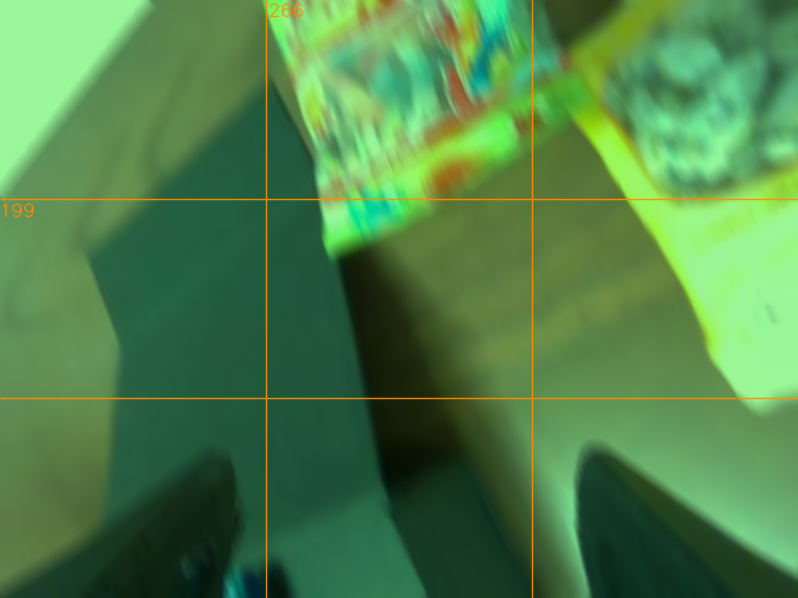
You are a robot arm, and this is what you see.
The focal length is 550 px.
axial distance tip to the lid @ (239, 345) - 19 centimeters
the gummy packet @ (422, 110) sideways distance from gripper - 1 centimeter right
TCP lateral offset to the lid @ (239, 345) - 9 centimeters left
